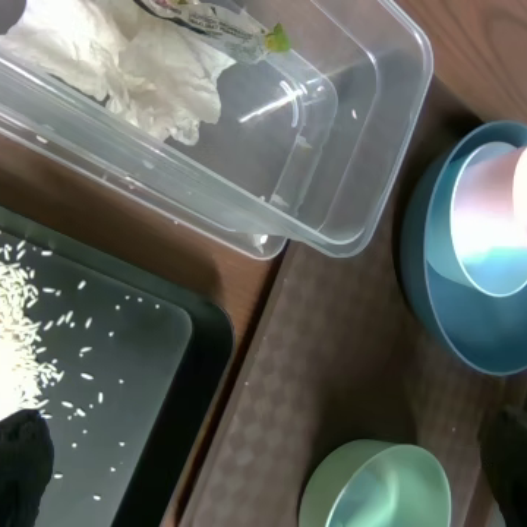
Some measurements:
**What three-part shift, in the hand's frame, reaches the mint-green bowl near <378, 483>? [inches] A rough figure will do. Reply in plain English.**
To get to the mint-green bowl near <378, 483>: 4 in to the right, 10 in down and 7 in forward.

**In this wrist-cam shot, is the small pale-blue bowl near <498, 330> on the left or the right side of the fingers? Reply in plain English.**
For the small pale-blue bowl near <498, 330>, it's right.

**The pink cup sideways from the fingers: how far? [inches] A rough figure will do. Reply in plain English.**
7 in to the right, approximately.

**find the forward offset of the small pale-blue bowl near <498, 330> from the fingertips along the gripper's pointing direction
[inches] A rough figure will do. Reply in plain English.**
Roughly 11 in ahead of the tips.

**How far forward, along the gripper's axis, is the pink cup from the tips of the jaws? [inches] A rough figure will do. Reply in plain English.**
It's 9 in.

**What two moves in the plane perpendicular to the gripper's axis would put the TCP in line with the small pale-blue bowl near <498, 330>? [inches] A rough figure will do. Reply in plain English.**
The alignment correction needed for the small pale-blue bowl near <498, 330> in gripper coordinates is 8 in to the right and 6 in down.

